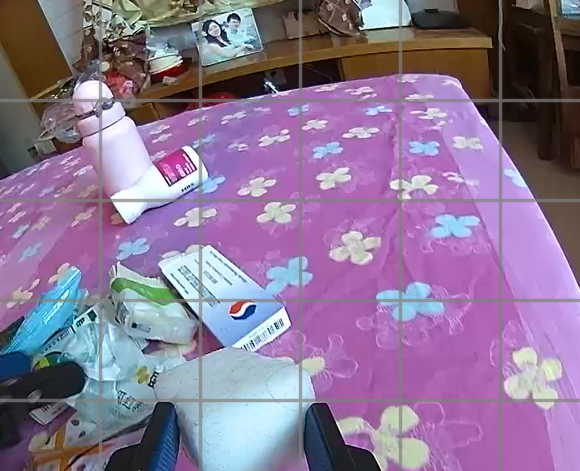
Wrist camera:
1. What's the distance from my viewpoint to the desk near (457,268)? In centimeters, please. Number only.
27.1
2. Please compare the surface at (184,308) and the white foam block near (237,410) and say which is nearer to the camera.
white foam block near (237,410)
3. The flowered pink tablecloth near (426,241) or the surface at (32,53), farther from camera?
surface at (32,53)
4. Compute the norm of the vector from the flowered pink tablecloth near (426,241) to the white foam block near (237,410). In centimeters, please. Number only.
23.6
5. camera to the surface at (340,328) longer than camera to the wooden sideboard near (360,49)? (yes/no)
No
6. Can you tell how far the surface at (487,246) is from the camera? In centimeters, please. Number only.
28.3
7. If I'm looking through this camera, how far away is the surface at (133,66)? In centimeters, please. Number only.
143.0
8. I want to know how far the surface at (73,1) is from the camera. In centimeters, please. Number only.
146.2
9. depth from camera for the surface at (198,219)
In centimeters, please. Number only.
40.6
